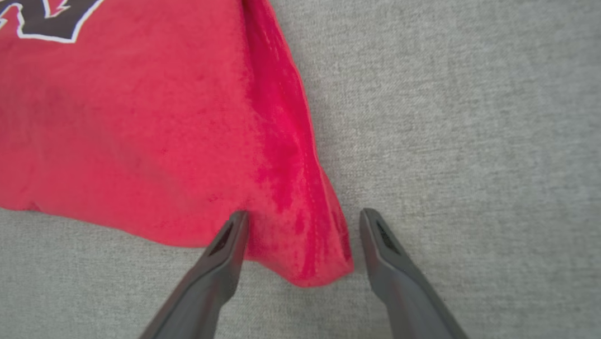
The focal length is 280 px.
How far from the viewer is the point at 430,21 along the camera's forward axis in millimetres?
103

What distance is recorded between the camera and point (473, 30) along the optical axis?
0.318 ft

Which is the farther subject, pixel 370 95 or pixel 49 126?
pixel 49 126

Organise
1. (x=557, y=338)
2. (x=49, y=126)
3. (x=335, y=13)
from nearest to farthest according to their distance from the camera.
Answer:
(x=557, y=338)
(x=335, y=13)
(x=49, y=126)

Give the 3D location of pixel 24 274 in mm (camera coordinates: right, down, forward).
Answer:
(-158, 60, 150)

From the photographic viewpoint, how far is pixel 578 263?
7.8 centimetres

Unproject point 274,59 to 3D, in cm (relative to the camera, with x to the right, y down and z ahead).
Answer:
(-1.1, -4.6, 11.6)

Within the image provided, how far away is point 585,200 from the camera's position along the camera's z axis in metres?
0.080

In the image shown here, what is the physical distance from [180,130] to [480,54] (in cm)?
11.8

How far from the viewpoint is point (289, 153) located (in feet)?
0.352

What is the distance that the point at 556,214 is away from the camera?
8.2 cm

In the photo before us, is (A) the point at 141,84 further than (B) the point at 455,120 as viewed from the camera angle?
Yes

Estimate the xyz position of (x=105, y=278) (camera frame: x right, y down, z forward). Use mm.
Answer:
(-96, 53, 133)

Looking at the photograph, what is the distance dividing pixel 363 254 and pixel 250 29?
0.104 meters

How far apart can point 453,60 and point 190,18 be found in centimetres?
11.0

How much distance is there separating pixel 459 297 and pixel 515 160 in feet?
0.155

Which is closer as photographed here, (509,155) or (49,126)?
(509,155)

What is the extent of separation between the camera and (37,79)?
0.435 feet

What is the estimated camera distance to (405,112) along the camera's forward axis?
100 mm

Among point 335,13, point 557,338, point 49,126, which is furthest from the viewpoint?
point 49,126

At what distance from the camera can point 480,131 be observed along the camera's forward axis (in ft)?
0.302

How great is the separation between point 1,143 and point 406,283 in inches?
8.70
